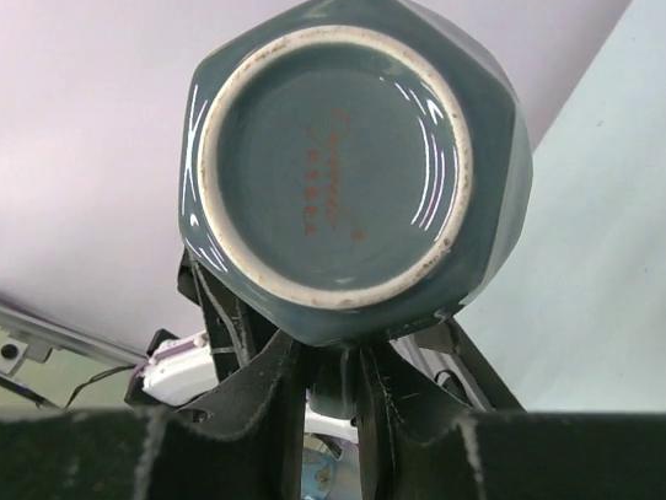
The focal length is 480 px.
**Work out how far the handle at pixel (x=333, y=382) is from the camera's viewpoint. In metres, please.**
Somewhere near 0.124 m.

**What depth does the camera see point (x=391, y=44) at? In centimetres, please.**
7.7 cm.

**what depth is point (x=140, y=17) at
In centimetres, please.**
Looks like 64.3 cm.

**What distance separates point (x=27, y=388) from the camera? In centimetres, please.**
That's 73.6 cm.

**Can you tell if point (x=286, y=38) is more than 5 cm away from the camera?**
Yep.

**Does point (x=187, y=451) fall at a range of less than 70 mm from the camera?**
Yep.

